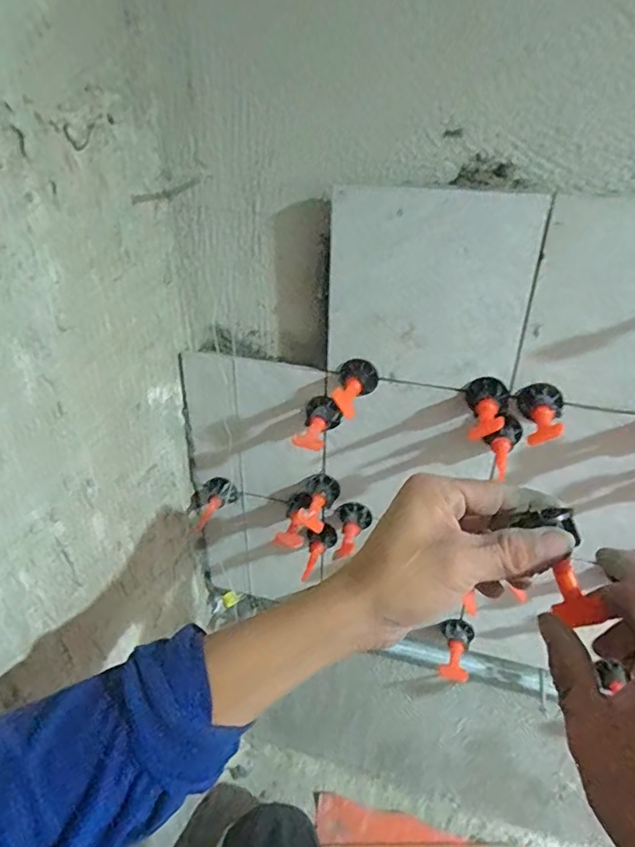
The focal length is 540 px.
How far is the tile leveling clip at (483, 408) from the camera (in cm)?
40.2
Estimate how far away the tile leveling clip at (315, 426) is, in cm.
45.5
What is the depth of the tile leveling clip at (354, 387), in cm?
43.8
